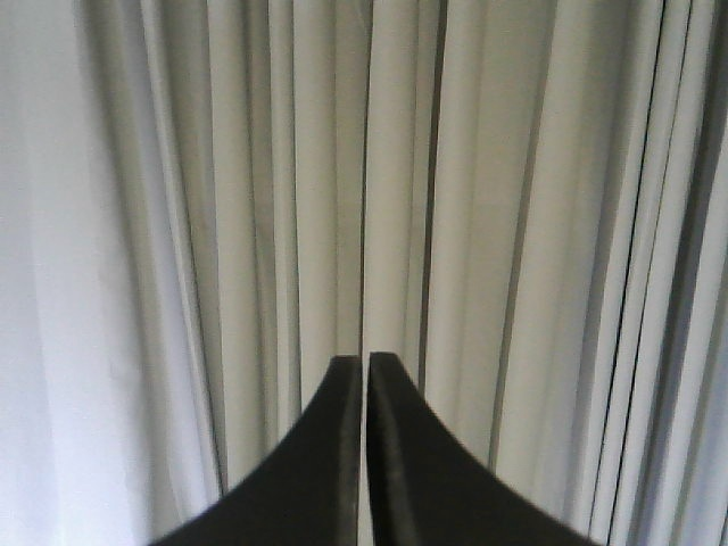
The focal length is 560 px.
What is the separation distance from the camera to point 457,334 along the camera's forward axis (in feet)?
3.065

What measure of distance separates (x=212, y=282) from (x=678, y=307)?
2.500ft

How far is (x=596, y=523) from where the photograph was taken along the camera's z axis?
0.987m

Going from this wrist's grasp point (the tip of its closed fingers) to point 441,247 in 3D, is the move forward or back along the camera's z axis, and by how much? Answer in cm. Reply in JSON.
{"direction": "forward", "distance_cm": 76.8}

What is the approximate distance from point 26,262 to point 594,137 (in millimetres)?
878

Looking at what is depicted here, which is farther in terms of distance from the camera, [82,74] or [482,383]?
[482,383]

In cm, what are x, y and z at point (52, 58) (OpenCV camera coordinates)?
(-43.1, -27.4, 78.9)

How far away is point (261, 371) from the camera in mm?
1009

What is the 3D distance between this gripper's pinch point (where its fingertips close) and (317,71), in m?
0.758

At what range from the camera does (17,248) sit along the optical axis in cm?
85.3

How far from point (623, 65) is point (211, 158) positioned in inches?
24.92

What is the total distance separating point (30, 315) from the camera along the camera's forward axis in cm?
87.3

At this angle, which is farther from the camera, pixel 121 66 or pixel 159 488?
pixel 159 488

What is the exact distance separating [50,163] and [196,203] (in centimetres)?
20.9

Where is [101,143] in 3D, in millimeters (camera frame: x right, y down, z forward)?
(-376, -161, 817)

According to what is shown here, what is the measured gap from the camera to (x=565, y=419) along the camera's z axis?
3.268 feet

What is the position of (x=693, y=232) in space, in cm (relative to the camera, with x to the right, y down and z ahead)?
(50.0, -3.5, 86.1)

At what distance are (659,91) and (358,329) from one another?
58.9 cm

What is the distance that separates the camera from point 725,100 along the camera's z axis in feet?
2.600

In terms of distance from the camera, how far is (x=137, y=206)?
0.881m

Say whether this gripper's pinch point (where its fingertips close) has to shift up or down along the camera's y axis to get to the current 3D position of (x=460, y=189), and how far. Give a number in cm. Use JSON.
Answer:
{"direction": "up", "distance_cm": 13.1}

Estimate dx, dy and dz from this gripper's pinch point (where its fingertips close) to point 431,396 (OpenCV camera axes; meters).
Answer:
(0.116, 0.211, 0.843)

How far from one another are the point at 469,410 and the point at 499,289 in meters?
0.229

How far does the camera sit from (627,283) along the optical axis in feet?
2.900
